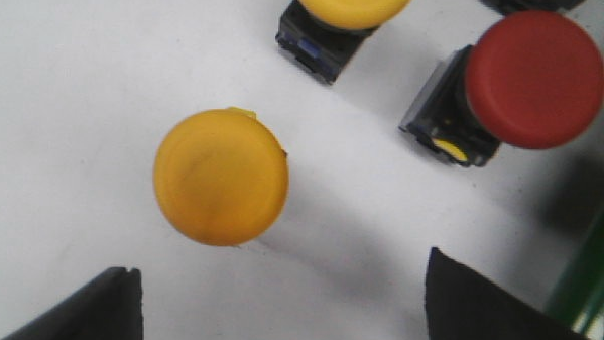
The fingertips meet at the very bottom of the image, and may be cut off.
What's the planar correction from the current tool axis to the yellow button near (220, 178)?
0.016 m to the left / 0.025 m up

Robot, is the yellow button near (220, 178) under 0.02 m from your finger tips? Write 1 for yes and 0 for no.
0

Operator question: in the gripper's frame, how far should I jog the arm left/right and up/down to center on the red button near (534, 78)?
0.072 m to the right / 0.051 m up

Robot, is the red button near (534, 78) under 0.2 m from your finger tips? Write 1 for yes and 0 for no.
1

